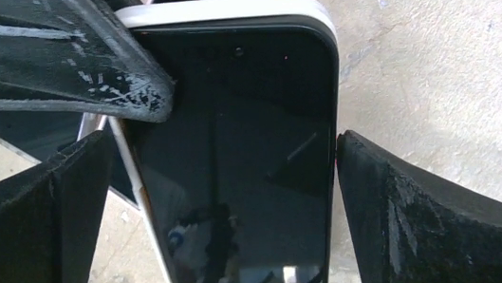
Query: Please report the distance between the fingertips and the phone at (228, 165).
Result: 1.1 cm
